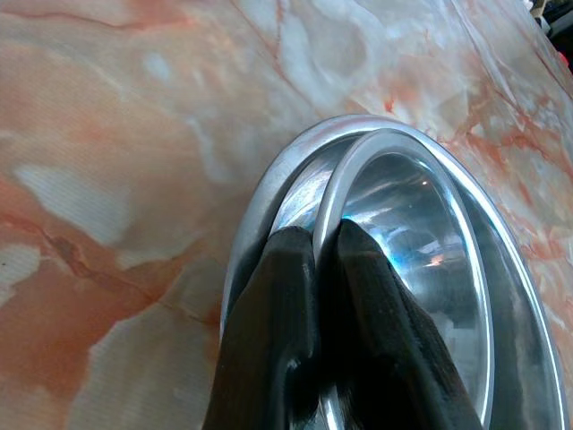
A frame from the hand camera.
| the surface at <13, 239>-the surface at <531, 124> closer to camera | The surface at <13, 239> |
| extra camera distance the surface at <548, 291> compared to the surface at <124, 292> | 188 mm |
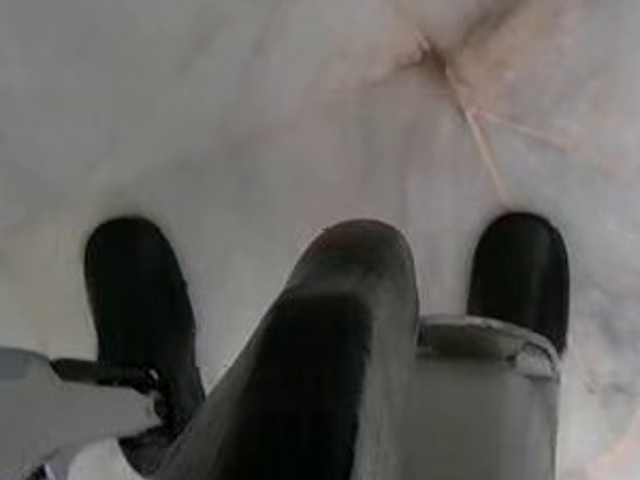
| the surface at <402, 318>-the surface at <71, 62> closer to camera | The surface at <402, 318> |
